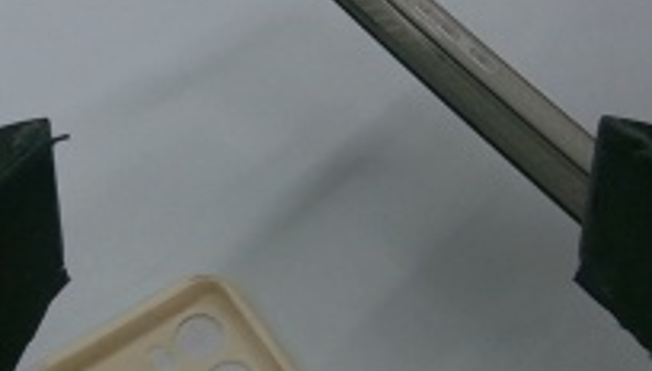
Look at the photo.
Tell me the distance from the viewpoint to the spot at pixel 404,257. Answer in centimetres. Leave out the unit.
28.8
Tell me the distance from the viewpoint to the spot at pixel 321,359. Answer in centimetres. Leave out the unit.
25.9
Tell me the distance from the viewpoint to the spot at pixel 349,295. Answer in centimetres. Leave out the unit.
27.5
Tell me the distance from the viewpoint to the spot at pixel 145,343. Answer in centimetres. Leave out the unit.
25.3
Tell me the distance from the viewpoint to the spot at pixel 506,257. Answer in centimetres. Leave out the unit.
29.3
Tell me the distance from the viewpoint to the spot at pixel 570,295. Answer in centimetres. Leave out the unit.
28.6
